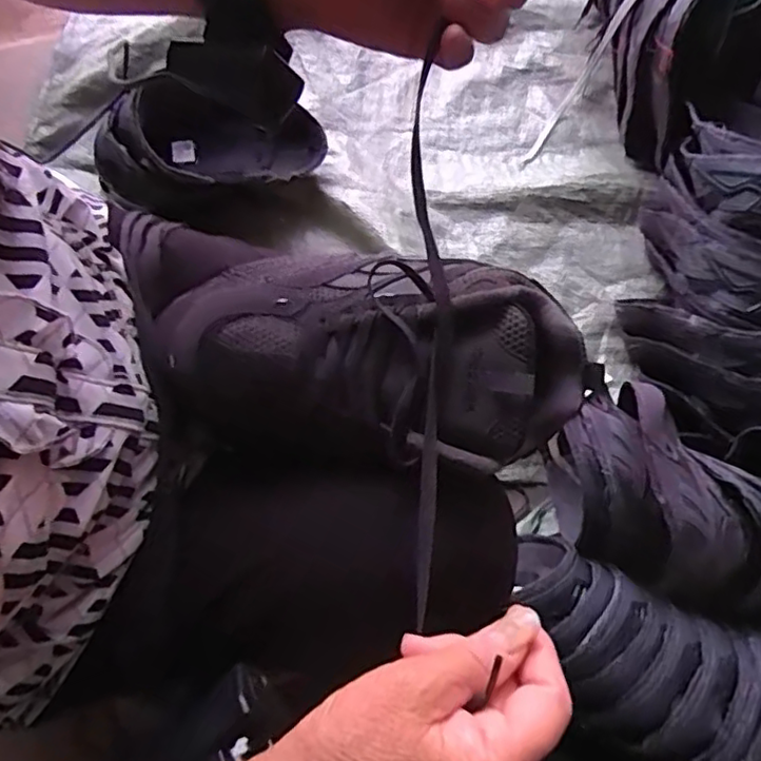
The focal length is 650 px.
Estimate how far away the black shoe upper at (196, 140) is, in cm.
77.4
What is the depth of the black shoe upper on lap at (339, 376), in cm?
37.5
